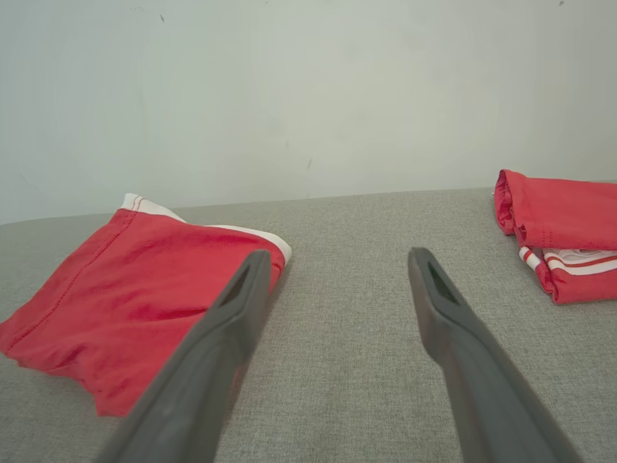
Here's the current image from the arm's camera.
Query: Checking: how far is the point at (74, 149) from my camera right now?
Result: 674 mm
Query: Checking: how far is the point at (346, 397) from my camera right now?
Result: 190 mm
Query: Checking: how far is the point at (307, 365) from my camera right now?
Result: 212 mm
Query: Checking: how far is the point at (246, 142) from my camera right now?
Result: 610 mm
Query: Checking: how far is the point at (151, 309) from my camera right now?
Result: 229 mm
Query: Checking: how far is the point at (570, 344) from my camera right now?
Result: 190 mm
